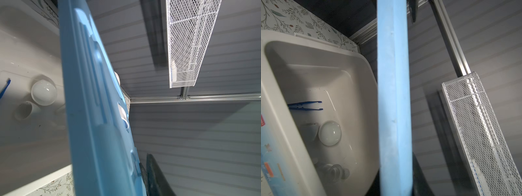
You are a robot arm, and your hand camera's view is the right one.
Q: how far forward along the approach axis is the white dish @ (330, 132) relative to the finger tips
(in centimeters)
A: 18.7
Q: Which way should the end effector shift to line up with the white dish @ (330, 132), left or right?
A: left
